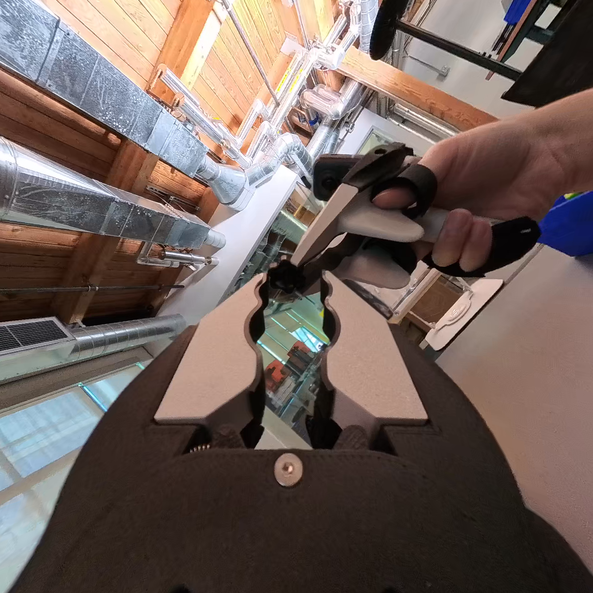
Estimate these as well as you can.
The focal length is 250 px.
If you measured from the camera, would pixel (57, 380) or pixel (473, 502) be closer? pixel (473, 502)
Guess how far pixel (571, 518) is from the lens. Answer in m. 0.20 m
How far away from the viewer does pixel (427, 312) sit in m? 2.80 m
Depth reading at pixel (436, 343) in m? 0.66 m
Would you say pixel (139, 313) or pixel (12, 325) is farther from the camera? pixel (139, 313)
